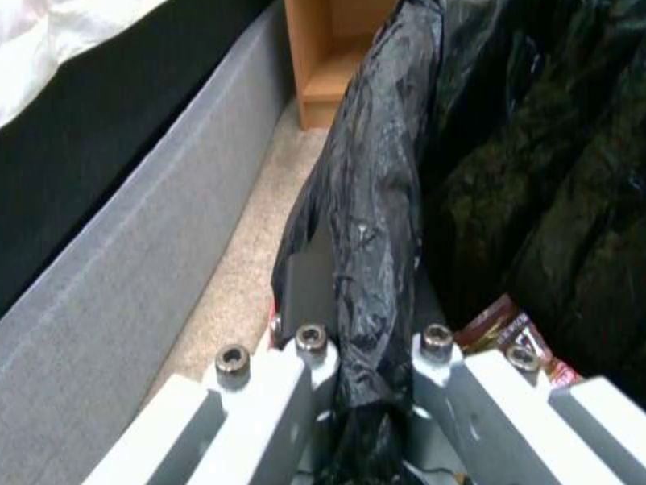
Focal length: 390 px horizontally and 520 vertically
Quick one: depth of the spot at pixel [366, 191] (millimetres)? 104
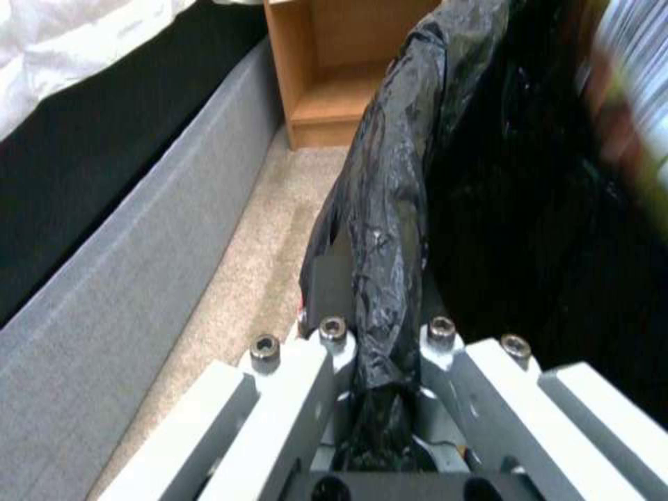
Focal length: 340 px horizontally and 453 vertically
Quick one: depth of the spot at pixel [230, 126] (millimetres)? 751
